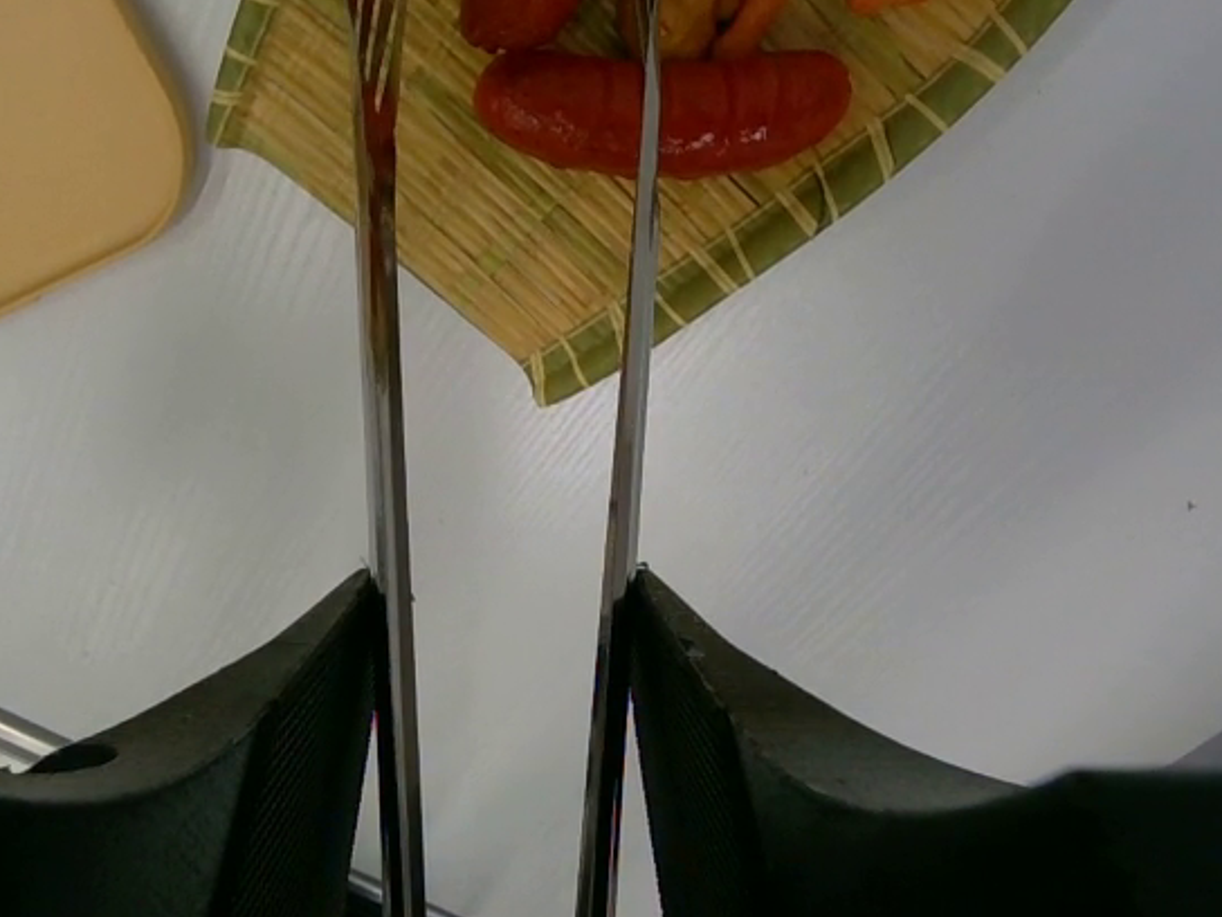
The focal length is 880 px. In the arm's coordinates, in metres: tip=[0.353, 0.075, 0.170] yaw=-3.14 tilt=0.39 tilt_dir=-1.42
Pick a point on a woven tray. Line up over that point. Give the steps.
Woven tray: at (520, 241)
Where the gripper would land: (532, 322)
Offset right in the picture ≈ -0.004 m
Offset up in the picture ≈ 0.023 m
Picture right, in the arm's axes = (cos(yaw), sin(yaw)) = (cos(-3.14), sin(-3.14)) = (-1.000, -0.002)
Picture up, in the arm's axes = (-sin(yaw), cos(yaw)) = (0.002, -1.000)
Move = offset right × picture right + offset up × picture up = -0.004 × (-1.000, -0.002) + 0.023 × (0.002, -1.000) = (0.004, -0.023) m
Target = tip + move = (0.353, 0.075) + (0.004, -0.023) = (0.357, 0.052) m
Distance to move = √(0.004² + (-0.023)²) = 0.023 m
Lined up before moving (within 0.02 m)? 0.023 ≥ 0.02, so no
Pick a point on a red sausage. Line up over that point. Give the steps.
Red sausage: at (744, 113)
Where the gripper would land: (532, 322)
Offset right in the picture ≈ 0.052 m
Offset up in the picture ≈ 0.062 m
Picture right, in the arm's axes = (cos(yaw), sin(yaw)) = (cos(-3.14), sin(-3.14)) = (-1.000, -0.002)
Picture up, in the arm's axes = (-sin(yaw), cos(yaw)) = (0.002, -1.000)
Move = offset right × picture right + offset up × picture up = 0.052 × (-1.000, -0.002) + 0.062 × (0.002, -1.000) = (-0.052, -0.062) m
Target = tip + move = (0.353, 0.075) + (-0.052, -0.062) = (0.301, 0.013) m
Distance to move = √((-0.052)² + (-0.062)²) = 0.081 m
Lined up before moving (within 0.02 m)? 0.081 ≥ 0.02, so no
